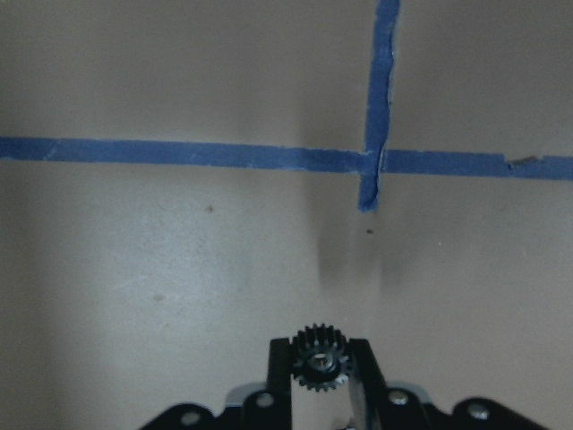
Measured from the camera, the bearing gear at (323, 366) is 146 mm away.
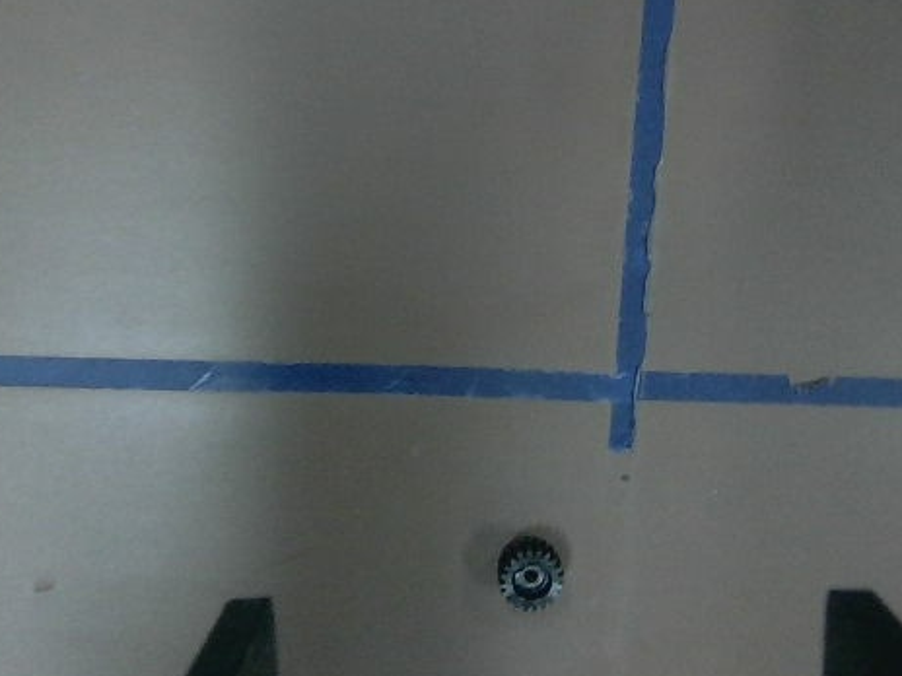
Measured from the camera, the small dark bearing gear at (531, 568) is 298 mm away.
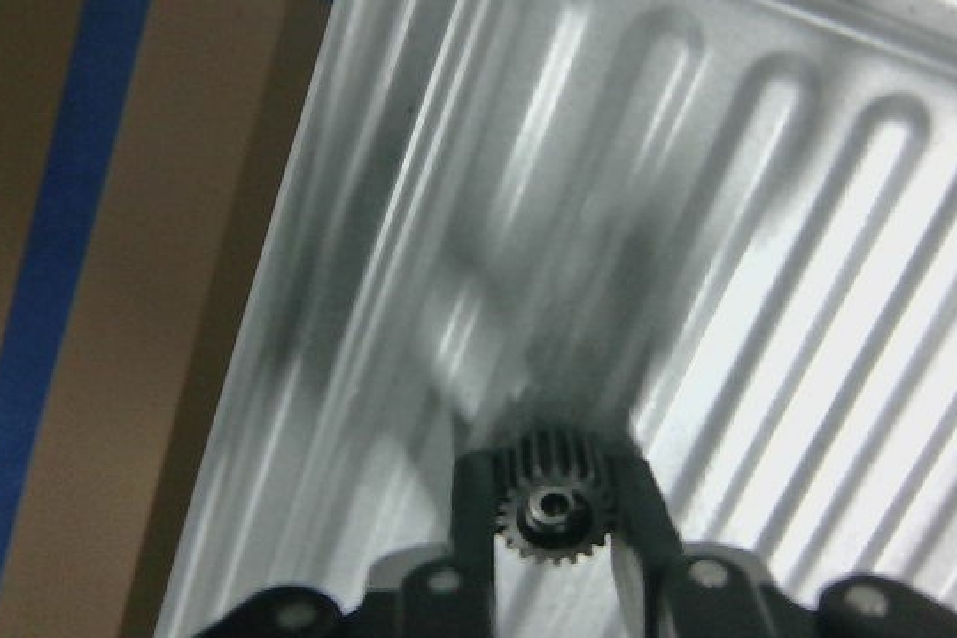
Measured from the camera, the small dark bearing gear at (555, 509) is 146 mm away.
